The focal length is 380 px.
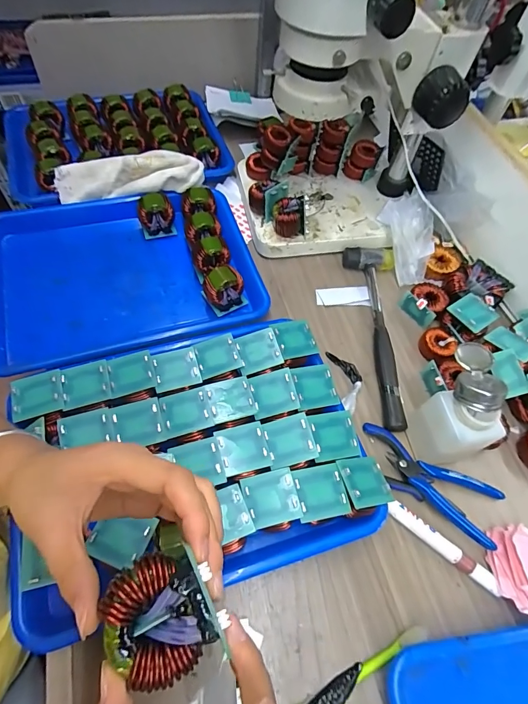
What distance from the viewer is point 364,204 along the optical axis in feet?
1.973

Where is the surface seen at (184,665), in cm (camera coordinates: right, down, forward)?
(-3.3, 12.9, 14.7)

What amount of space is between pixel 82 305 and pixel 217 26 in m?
0.539

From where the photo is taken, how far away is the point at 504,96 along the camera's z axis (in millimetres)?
574

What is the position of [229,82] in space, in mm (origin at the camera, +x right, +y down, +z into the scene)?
(-67, -510, 738)

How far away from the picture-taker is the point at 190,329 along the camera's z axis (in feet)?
1.454

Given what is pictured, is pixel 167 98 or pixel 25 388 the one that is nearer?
pixel 25 388

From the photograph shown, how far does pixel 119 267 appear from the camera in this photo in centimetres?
52.5

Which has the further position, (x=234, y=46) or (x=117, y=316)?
(x=234, y=46)

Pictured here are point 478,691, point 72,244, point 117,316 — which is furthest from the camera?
point 72,244

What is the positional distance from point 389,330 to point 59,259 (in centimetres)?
47.1

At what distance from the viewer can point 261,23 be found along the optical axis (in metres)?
0.654

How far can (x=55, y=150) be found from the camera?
0.570 metres

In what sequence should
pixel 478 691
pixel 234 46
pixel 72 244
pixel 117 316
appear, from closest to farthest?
pixel 478 691 → pixel 117 316 → pixel 72 244 → pixel 234 46

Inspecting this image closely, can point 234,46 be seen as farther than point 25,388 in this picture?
Yes

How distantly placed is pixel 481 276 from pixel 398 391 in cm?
21.9

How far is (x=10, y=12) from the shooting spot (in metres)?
1.418

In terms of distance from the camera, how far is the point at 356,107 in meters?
0.453

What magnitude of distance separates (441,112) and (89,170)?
45.9 centimetres

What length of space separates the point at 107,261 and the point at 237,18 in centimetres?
47.8

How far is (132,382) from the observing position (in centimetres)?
37.4

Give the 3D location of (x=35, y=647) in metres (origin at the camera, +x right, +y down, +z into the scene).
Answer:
(-0.173, 0.224, 0.267)

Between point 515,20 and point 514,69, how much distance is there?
5.4cm
